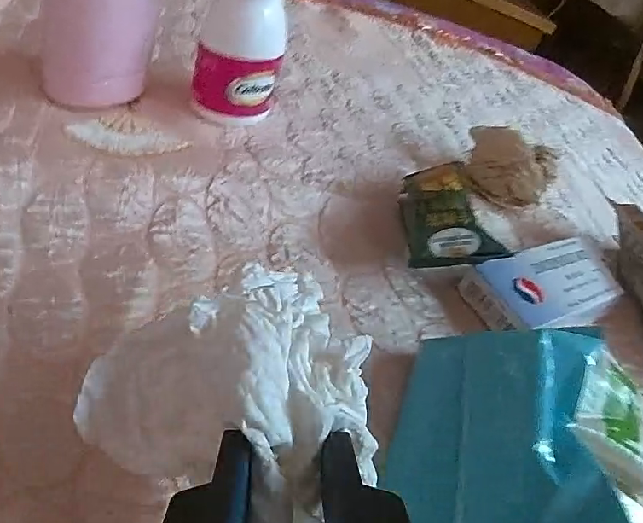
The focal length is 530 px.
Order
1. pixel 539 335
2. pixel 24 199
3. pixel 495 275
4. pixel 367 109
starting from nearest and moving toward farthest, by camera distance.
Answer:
pixel 539 335 → pixel 24 199 → pixel 495 275 → pixel 367 109

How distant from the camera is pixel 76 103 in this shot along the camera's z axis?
264 mm

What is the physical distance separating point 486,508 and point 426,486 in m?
0.02

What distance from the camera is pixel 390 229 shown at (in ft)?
0.88

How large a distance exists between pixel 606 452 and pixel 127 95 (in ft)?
0.99

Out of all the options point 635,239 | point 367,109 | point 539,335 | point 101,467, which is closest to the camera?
point 101,467

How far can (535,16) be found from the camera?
1.26 metres

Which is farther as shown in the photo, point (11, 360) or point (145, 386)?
point (11, 360)

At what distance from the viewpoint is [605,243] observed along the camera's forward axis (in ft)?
1.14

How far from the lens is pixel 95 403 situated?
11.9cm

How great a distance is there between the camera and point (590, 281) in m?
0.27

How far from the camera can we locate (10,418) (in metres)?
0.14

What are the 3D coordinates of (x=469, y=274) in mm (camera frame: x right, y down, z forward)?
(70, 5, 241)

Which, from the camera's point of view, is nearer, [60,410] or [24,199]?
[60,410]

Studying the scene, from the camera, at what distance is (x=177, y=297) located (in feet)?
0.65

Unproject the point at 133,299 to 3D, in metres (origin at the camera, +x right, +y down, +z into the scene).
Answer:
(-0.071, 0.013, 0.191)

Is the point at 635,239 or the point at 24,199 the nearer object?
the point at 24,199

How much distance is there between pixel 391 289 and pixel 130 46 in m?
0.19

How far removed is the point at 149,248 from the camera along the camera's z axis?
211mm

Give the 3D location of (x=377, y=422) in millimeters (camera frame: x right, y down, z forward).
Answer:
(21, 58, 186)

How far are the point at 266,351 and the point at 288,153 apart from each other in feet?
0.60

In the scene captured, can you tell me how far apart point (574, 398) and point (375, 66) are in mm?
336

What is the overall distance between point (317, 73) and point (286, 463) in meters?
0.33
